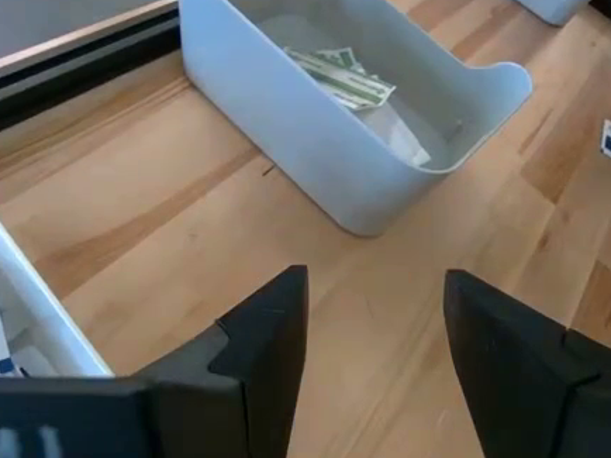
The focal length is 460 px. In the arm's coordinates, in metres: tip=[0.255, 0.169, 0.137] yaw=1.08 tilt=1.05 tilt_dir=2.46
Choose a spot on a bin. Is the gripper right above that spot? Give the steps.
Bin: pixel (263, 4)
Spot straight below the gripper: (276, 427)
Gap right in the image ≈ -0.045 m
Gap up in the image ≈ 0.273 m
Image right, in the arm's axes = (cos(yaw), sin(yaw)) = (cos(1.08), sin(1.08)) = (0.471, 0.882)
Image up, in the arm's axes = (-sin(yaw), cos(yaw)) = (-0.882, 0.471)
Move = gap right × image right + gap up × image up = -0.045 × (0.471, 0.882) + 0.273 × (-0.882, 0.471) = (-0.262, 0.089) m
Goal = tip + move = (0.255, 0.169) + (-0.262, 0.089) = (-0.007, 0.258) m
Distance to move = √((-0.262)² + 0.089²) = 0.277 m
Lined up (within 0.02 m)? 0.277 ≥ 0.02, so no
